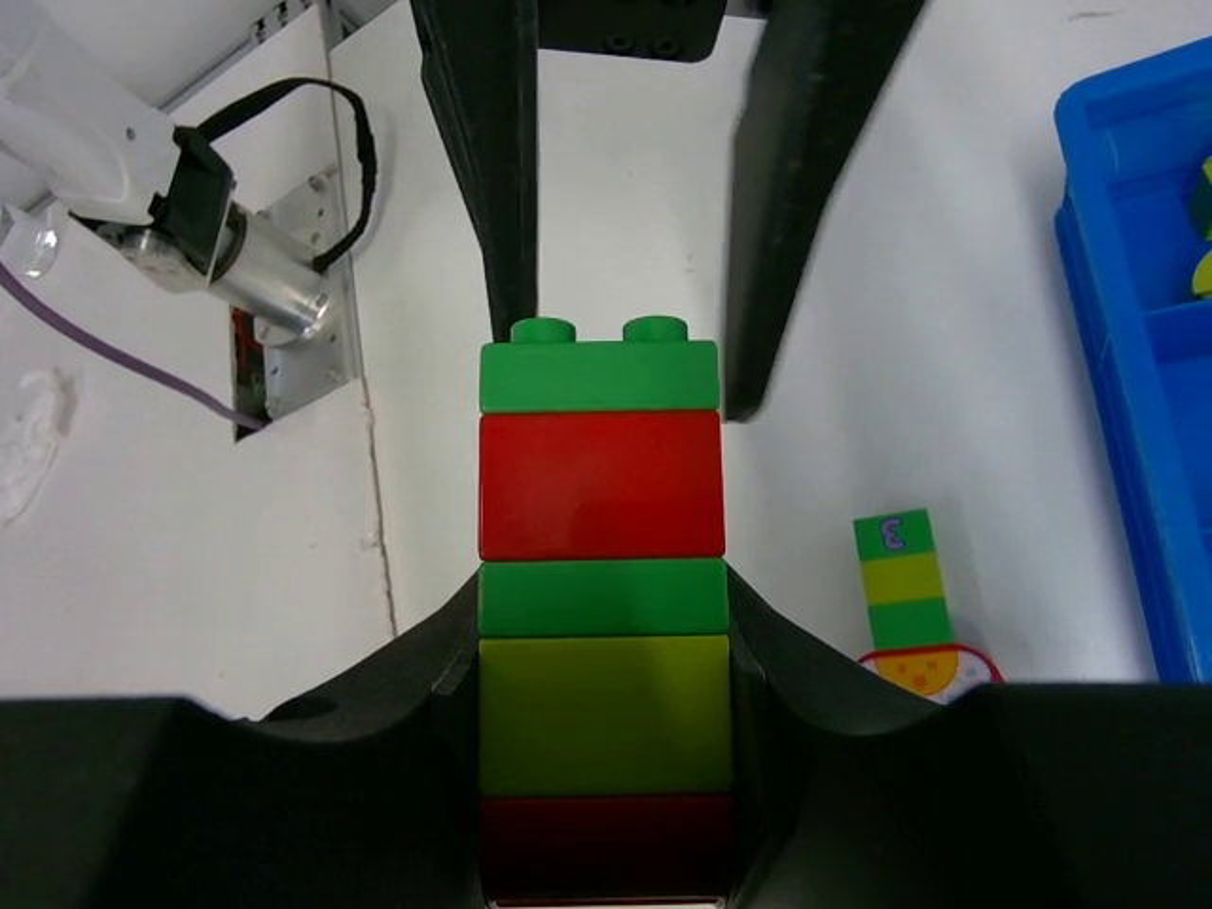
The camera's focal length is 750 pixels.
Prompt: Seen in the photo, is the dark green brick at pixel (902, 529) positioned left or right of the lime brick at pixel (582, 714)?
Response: right

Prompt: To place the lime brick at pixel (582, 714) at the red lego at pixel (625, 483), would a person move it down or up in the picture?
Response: up

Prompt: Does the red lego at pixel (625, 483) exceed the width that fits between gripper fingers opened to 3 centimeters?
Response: no

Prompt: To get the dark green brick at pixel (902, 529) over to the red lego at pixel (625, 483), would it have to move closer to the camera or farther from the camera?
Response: closer

